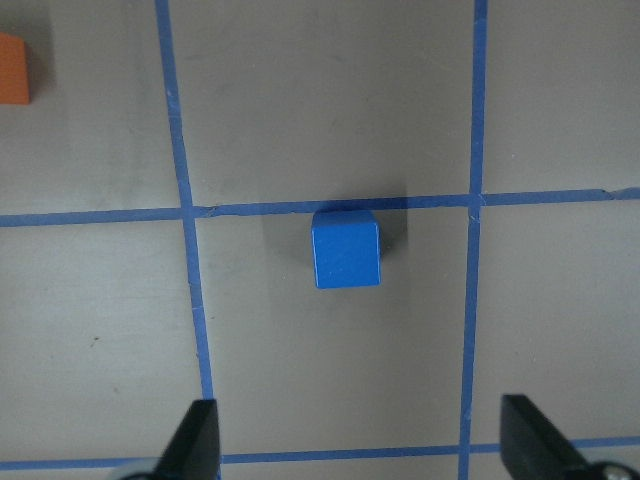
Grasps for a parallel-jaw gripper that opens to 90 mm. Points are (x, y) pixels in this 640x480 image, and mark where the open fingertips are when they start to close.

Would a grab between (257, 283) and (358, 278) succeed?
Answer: No

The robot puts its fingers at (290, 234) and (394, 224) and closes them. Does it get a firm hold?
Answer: Yes

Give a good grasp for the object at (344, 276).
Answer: [[300, 248], [388, 242]]

